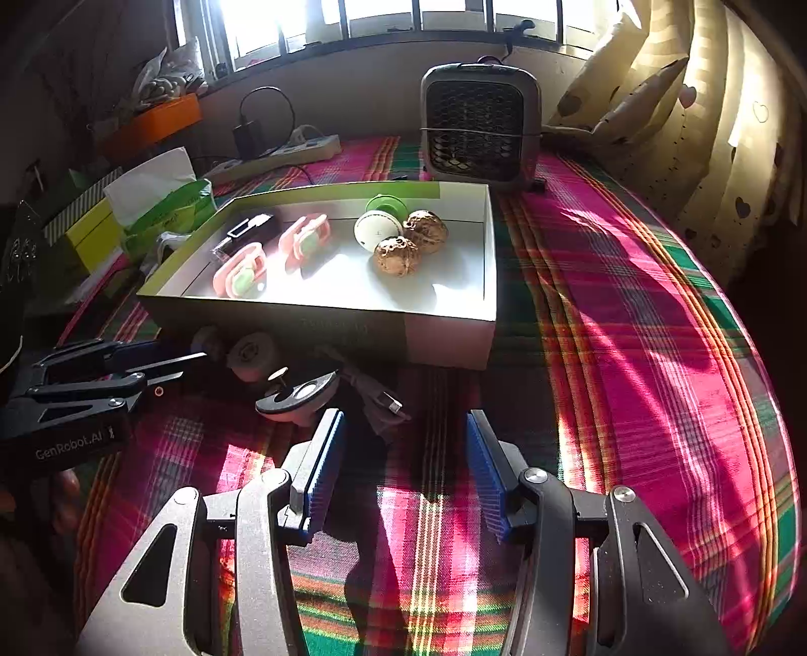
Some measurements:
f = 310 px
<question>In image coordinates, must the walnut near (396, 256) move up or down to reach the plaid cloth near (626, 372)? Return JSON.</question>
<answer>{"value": "down"}</answer>
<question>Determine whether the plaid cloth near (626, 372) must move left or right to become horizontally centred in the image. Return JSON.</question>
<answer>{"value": "left"}</answer>
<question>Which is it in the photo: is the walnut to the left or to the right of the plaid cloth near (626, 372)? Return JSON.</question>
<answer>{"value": "left"}</answer>
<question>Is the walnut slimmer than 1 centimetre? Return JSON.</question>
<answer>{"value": false}</answer>
